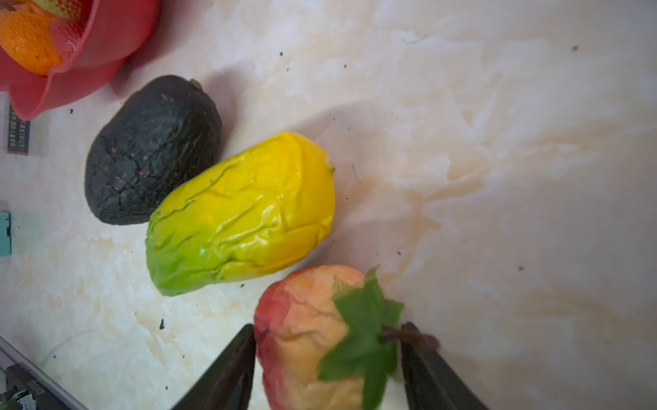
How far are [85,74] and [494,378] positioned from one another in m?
0.27

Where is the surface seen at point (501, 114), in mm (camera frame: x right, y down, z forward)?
(64, -31, 85)

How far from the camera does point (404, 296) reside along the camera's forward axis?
100 millimetres

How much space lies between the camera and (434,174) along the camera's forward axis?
9.4 cm

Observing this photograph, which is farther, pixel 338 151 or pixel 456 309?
pixel 338 151

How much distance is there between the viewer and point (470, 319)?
0.294ft

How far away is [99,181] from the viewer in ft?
0.39

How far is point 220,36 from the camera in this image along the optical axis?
146mm

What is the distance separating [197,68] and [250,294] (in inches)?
5.68

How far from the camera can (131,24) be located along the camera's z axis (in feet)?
0.45

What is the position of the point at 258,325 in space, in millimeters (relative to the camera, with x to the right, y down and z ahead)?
(-27, 45, 92)

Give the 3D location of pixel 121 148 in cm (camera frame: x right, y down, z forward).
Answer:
(-10.0, -2.6, 11.3)

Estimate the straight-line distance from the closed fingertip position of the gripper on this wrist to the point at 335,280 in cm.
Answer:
2.3

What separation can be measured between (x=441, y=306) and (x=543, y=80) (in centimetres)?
8.5

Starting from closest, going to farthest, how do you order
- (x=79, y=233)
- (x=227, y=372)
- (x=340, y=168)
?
(x=227, y=372)
(x=340, y=168)
(x=79, y=233)

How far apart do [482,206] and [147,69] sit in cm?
24.1

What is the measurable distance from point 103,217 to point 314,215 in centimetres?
12.6

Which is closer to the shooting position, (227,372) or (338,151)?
(227,372)

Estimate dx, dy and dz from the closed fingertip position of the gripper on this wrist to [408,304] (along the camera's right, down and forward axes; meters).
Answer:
(0.037, -0.010, 0.005)

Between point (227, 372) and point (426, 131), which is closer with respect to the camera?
point (227, 372)

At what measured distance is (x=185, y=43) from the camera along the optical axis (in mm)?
160

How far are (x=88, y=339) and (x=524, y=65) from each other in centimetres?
38.7

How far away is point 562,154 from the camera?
7.8 cm

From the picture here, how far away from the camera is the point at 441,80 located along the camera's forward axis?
0.09 m

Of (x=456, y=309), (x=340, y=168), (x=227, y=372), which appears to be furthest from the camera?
(x=340, y=168)

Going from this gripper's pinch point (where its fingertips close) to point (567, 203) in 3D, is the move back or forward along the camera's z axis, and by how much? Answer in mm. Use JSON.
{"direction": "back", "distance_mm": 17}

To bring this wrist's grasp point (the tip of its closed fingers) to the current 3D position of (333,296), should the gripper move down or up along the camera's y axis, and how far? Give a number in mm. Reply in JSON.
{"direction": "up", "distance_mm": 18}
